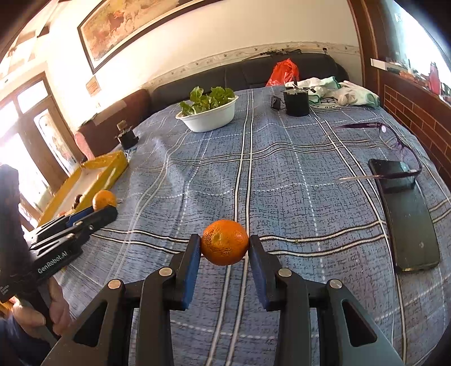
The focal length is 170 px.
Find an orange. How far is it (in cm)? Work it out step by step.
Position in the image: (224, 241)
Opposite edges: (200, 242), (248, 242)
Apparent span = 248 - 200 = 48 px
Real span ≈ 3.2 cm
Depth = focal length × real span / apparent span = 170 × 3.2 / 48 = 11.3 cm
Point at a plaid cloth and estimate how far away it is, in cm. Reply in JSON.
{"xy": [265, 172], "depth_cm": 22.6}
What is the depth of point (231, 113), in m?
0.353
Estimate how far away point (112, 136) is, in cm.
126.9
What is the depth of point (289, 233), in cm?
15.5
